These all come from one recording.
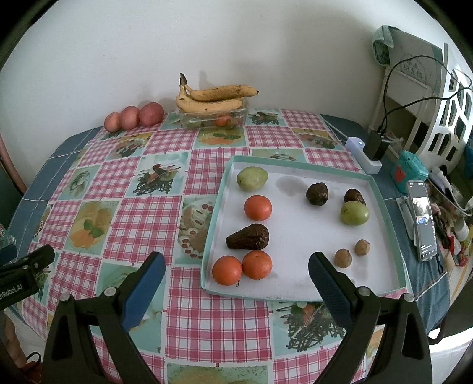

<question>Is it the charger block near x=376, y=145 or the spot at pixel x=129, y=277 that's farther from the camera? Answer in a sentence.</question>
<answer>Seen from the camera, of the charger block near x=376, y=145 and the spot at pixel x=129, y=277 the further one is the charger block near x=376, y=145.</answer>
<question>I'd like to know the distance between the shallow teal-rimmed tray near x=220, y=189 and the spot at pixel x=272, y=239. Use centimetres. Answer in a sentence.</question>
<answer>The direct distance between the shallow teal-rimmed tray near x=220, y=189 and the spot at pixel x=272, y=239 works out to 10.8 centimeters.</answer>
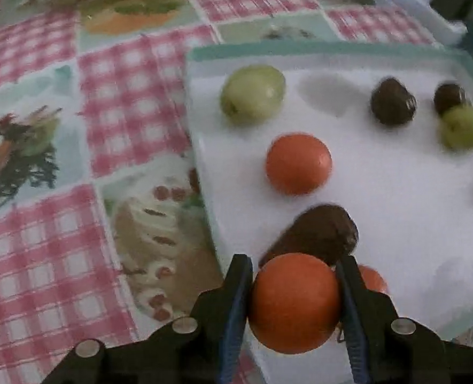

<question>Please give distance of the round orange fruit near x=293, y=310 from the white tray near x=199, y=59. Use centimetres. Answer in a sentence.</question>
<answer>distance from the round orange fruit near x=293, y=310 to the white tray near x=199, y=59 is roughly 19.7 centimeters</answer>
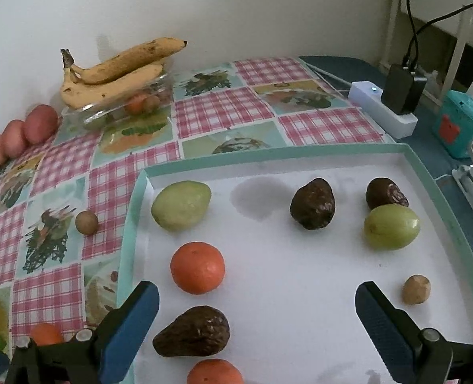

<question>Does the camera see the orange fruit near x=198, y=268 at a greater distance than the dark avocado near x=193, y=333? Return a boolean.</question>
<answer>True</answer>
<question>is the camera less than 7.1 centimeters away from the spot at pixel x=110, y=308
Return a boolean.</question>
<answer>False</answer>
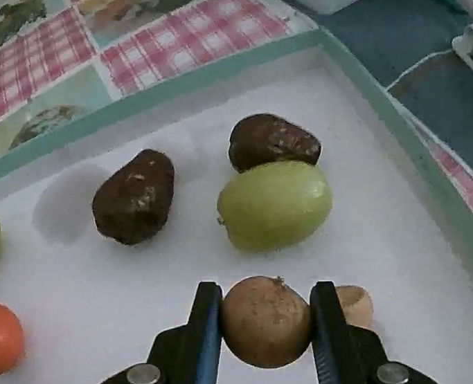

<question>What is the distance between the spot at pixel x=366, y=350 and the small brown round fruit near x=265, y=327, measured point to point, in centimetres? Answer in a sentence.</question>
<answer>As the crow flies, the spot at pixel x=366, y=350 to the small brown round fruit near x=265, y=327 is 2.9 centimeters.</answer>
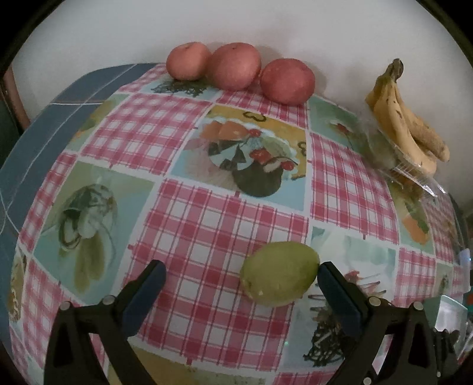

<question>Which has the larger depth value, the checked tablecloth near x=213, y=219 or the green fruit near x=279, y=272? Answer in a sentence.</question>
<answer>Of the checked tablecloth near x=213, y=219 and the green fruit near x=279, y=272, the one with the larger depth is the checked tablecloth.</answer>
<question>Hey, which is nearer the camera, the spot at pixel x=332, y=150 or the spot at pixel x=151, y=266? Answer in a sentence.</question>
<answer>Of the spot at pixel x=332, y=150 and the spot at pixel x=151, y=266, the shallower in depth is the spot at pixel x=151, y=266.</answer>
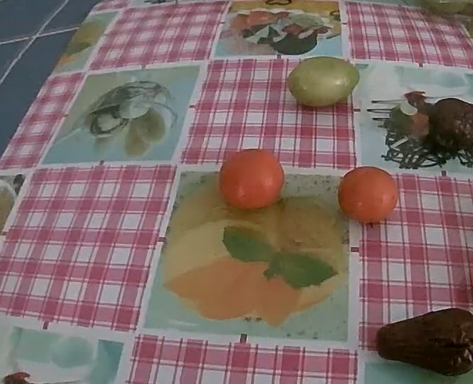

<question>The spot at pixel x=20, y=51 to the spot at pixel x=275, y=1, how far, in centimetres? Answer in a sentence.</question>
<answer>The spot at pixel x=20, y=51 and the spot at pixel x=275, y=1 sit about 30.5 centimeters from each other.</answer>
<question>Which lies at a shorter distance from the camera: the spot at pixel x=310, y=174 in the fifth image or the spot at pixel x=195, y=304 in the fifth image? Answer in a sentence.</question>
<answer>Of the spot at pixel x=310, y=174 in the fifth image and the spot at pixel x=195, y=304 in the fifth image, the one in front from the camera's view is the spot at pixel x=195, y=304 in the fifth image.</answer>
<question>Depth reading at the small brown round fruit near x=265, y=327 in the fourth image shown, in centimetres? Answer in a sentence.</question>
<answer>Seen from the camera, the small brown round fruit near x=265, y=327 in the fourth image shown lies at a depth of 10.8 centimeters.</answer>
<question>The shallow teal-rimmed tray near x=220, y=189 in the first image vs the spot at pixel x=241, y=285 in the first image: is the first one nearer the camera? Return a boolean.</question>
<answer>False</answer>
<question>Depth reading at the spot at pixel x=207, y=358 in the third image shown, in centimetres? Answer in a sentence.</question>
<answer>Relative to the camera, the spot at pixel x=207, y=358 in the third image shown sits at a depth of 14.2 centimeters.</answer>
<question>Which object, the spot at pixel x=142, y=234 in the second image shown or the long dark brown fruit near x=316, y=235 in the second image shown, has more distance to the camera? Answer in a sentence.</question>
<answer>Of the spot at pixel x=142, y=234 in the second image shown and the long dark brown fruit near x=316, y=235 in the second image shown, the more distant from the viewpoint is the spot at pixel x=142, y=234 in the second image shown.</answer>
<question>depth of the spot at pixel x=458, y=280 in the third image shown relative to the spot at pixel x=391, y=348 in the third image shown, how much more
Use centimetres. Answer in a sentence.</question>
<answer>Relative to the spot at pixel x=391, y=348 in the third image shown, the spot at pixel x=458, y=280 in the third image shown is further back by 8.9 centimeters.</answer>
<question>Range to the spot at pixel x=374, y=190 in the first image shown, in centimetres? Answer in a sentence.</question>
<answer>From where the picture was taken, the spot at pixel x=374, y=190 in the first image shown is about 28.6 centimeters away.</answer>
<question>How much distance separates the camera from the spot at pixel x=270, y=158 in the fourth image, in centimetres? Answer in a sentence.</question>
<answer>The spot at pixel x=270, y=158 in the fourth image lies at roughly 20.3 centimeters from the camera.</answer>
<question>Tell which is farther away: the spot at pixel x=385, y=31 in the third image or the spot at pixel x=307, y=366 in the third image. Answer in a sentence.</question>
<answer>Between the spot at pixel x=385, y=31 in the third image and the spot at pixel x=307, y=366 in the third image, the object deeper in the scene is the spot at pixel x=385, y=31 in the third image.</answer>
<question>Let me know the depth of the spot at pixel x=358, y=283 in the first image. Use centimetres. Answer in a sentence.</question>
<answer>Along the camera's viewing axis, the spot at pixel x=358, y=283 in the first image is 19.8 centimeters out.</answer>
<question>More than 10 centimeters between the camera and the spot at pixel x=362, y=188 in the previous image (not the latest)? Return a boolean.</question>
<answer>True</answer>
